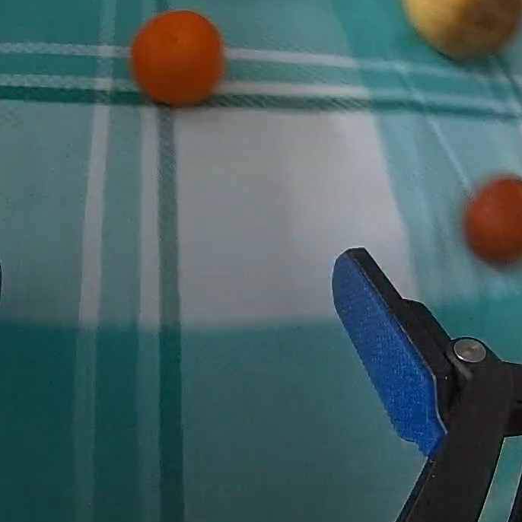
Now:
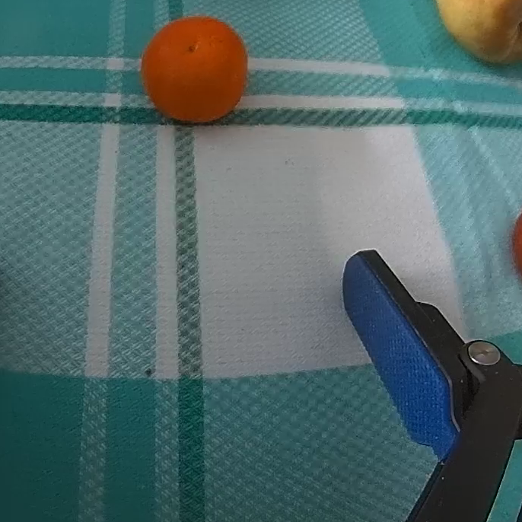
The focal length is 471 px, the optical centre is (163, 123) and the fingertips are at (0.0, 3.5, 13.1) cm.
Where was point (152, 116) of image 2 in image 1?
[139, 99]
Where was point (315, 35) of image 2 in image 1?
[289, 28]
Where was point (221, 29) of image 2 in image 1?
[201, 22]
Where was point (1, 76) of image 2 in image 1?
[3, 61]
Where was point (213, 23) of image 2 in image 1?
[194, 16]
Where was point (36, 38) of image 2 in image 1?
[34, 27]
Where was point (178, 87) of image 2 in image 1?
[162, 74]
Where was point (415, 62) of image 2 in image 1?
[381, 55]
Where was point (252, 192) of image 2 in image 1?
[227, 169]
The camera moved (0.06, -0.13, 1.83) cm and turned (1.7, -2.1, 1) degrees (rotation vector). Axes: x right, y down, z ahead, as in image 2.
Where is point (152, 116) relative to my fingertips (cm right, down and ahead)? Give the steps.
In image 1: (139, 99)
Lens distortion: small
With the camera's turn undone = (139, 99) rotated by (-1.7, 2.1, -1) degrees = (156, 113)
Shift in x = 156 − 152 = 4 px, too small to triangulate
Depth by eye ≈ 14.9 cm
Right of the camera = (x − centre x) × depth ÷ focal length = (152 − 163) × 14.9 ÷ 471 = -0.3 cm
Down from the camera = (y − centre y) × depth ÷ focal length = (116 − 123) × 14.9 ÷ 471 = -0.2 cm
From the fingertips = (right, down, depth) − fingertips = (-0.3, -0.2, 14.9) − (0.0, 3.5, 13.1) = (-0.3, -3.7, 1.8) cm
Between the fingers? no
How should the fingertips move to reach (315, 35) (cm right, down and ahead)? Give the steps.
In image 1: (289, 28)
Lens distortion: too large to triangulate
Depth by eye ≈ 17.5 cm
Right of the camera ≈ 5.9 cm
Down from the camera ≈ -3.5 cm
From the fingertips = (right, down, depth) − fingertips = (5.9, -3.5, 17.5) − (0.0, 3.5, 13.1) = (5.9, -7.0, 4.4) cm
Between the fingers? no
